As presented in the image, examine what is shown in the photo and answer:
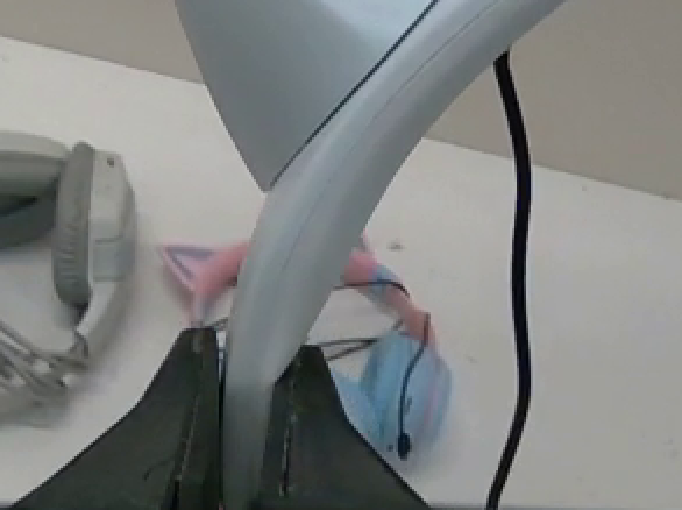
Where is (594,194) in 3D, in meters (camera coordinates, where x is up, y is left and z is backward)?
(0.058, -0.243, -0.893)

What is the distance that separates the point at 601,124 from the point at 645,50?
0.089 metres

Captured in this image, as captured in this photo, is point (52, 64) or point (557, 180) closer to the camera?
point (52, 64)

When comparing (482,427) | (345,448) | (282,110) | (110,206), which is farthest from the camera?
(482,427)

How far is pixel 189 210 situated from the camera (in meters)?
0.734

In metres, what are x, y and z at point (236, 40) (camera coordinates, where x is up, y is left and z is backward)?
(0.029, 0.014, -0.124)

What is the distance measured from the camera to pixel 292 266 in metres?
0.120

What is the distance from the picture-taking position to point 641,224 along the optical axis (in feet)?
2.905

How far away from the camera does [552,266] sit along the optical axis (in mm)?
814

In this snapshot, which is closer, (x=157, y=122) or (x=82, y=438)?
(x=82, y=438)

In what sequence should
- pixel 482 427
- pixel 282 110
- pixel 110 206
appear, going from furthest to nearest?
pixel 482 427 > pixel 110 206 > pixel 282 110

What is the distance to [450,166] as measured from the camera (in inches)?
33.76

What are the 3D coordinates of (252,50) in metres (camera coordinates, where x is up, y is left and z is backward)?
(0.028, 0.012, -0.123)

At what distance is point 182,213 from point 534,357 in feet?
0.999

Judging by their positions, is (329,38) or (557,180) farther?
(557,180)

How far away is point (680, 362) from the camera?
0.788 meters

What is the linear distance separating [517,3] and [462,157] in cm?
76.7

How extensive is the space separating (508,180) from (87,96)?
39.2cm

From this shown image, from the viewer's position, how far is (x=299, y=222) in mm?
119

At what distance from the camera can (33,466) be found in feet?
1.856

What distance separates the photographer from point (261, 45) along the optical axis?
12.1 centimetres

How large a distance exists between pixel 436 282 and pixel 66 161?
315mm

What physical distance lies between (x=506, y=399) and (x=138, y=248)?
0.305 m
